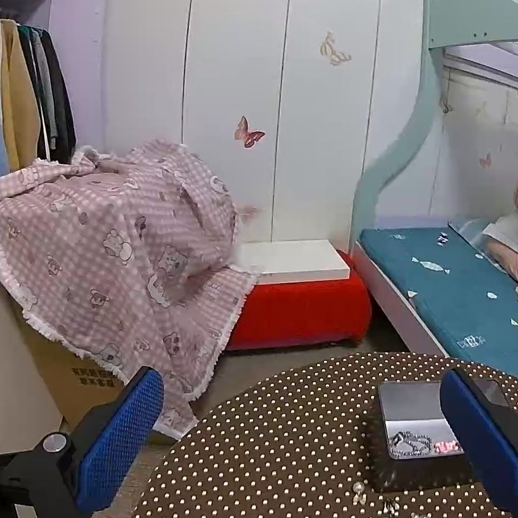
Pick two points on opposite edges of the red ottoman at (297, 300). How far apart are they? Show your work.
Actual span ≈ 50.1 cm
Opposite edges: (244, 304), (369, 295)
Span in the image = √((369 - 244)² + (304 - 295)²) = 125 px
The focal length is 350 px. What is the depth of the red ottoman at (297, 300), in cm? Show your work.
Distance = focal length × actual span / span in the image = 350 × 50.1 / 125 = 140.3 cm
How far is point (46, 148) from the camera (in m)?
0.885
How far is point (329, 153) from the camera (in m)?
1.456
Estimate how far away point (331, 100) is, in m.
1.345
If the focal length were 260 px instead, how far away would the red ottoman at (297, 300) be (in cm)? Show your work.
Distance = focal length × actual span / span in the image = 260 × 50.1 / 125 = 104.2 cm
